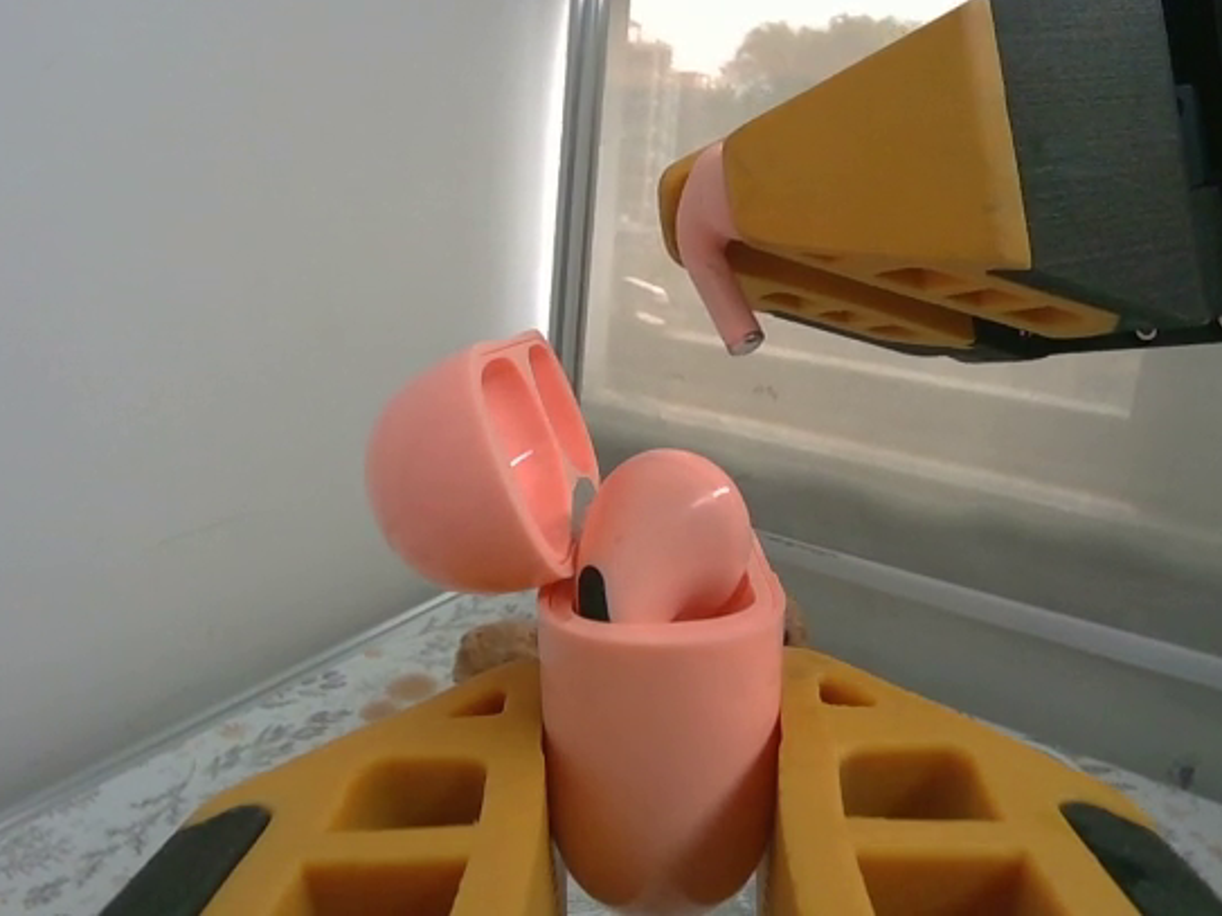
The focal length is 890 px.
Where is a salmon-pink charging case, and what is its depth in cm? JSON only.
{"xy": [660, 712], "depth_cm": 6.8}
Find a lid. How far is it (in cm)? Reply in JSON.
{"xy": [480, 453], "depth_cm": 7.2}
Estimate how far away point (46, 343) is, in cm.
57.0
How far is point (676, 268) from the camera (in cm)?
95.9
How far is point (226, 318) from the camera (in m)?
0.673
